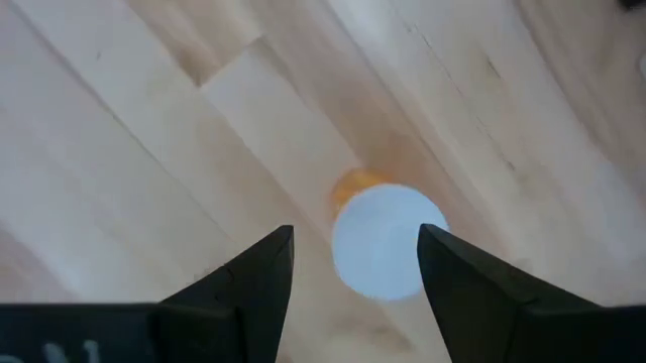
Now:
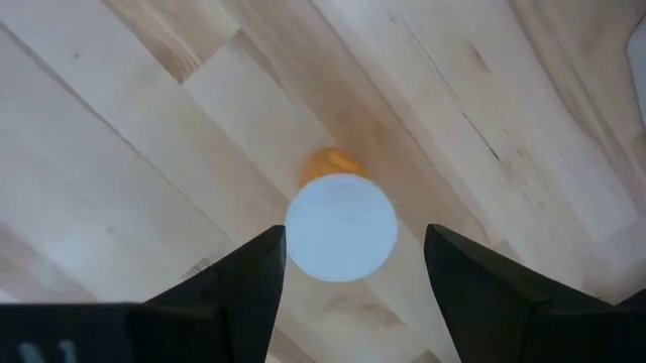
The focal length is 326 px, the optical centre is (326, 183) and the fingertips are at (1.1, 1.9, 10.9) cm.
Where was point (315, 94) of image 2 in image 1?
[333, 103]
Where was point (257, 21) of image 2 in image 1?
[279, 29]
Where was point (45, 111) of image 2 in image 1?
[61, 108]
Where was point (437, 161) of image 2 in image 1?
[453, 174]
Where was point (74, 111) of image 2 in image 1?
[89, 110]
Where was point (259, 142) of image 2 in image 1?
[274, 150]
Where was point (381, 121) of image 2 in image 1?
[397, 132]
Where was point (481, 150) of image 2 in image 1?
[498, 164]
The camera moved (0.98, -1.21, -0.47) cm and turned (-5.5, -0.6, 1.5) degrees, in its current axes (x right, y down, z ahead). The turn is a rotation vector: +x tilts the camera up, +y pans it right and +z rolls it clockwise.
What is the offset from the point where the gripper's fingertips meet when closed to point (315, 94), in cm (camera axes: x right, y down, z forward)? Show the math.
Same point in image 1: (333, 103)
Lens distortion: small
Without the rotation = (333, 103) rotated by (5.5, 0.6, -1.5) degrees = (334, 69)
Parallax in y = 69 - 94 = -25 px
Pixels from centre = 69 - 183 = -114 px
Depth = (focal length * move down - pixels from centre * move ahead) / parallax = (326 * (-1.21) - (-114) * (-0.47)) / (-25) = (-394.46 - 53.58) / (-25) = -448.04 / (-25) = 17.9 cm
Right of the camera = (x - centre x) * depth / focal length = (315 - 326) * 17.9 / 326 = -0.6 cm
Down from the camera = (y - centre y) * depth / focal length = (94 - 183) * 17.9 / 326 = -4.9 cm
From the fingertips = (right, down, depth) - fingertips = (-0.6, -4.9, 17.9) - (1.1, 1.9, 10.9) = (-1.7, -6.8, 7.0) cm
Between the fingers? no
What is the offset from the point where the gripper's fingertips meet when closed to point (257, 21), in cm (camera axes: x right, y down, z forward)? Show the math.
Same point in image 1: (279, 29)
Lens distortion: small
Without the rotation = (279, 29) rotated by (5.5, 0.6, -1.5) degrees = (275, -10)
Parallax in y = -10 - 21 = -31 px
Pixels from centre = -10 - 183 = -193 px
Depth = (focal length * move down - pixels from centre * move ahead) / parallax = (326 * (-1.21) - (-193) * (-0.47)) / (-31) = (-394.46 - 90.71) / (-31) = -485.17 / (-31) = 15.7 cm
Right of the camera = (x - centre x) * depth / focal length = (257 - 326) * 15.7 / 326 = -3.3 cm
Down from the camera = (y - centre y) * depth / focal length = (21 - 183) * 15.7 / 326 = -7.8 cm
From the fingertips = (right, down, depth) - fingertips = (-3.3, -7.8, 15.7) - (1.1, 1.9, 10.9) = (-4.4, -9.7, 4.8) cm
Between the fingers? no
